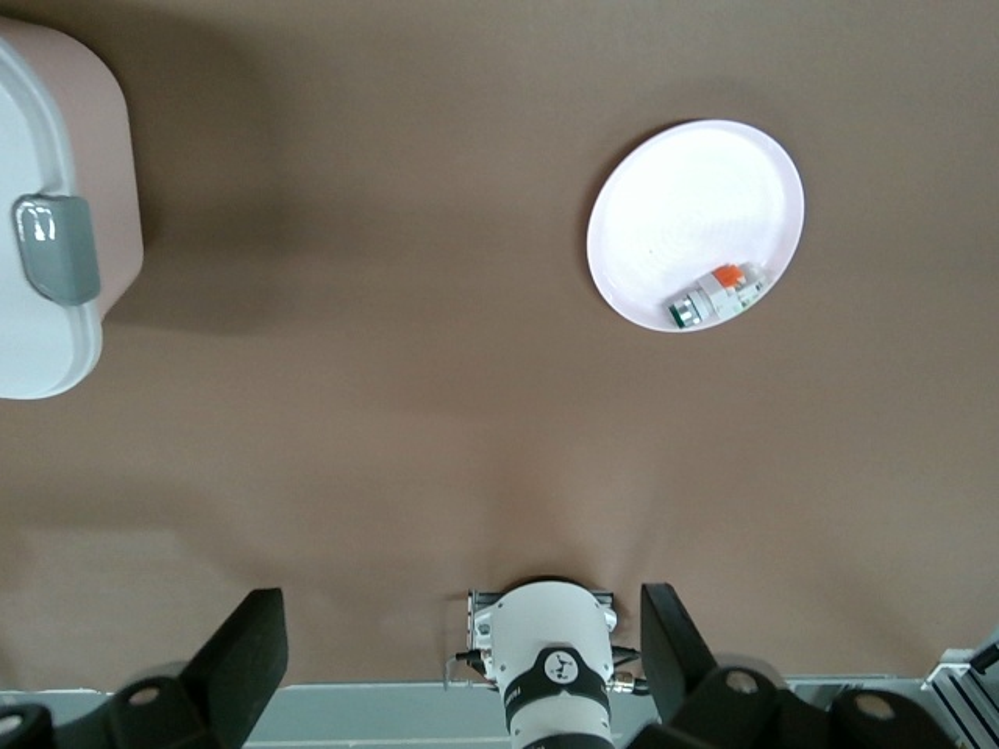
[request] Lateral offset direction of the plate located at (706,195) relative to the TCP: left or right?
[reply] Right
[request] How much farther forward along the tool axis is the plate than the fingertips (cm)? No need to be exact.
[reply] 37 centimeters
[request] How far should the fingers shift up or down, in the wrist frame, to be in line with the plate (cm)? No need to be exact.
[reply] 17 centimeters up
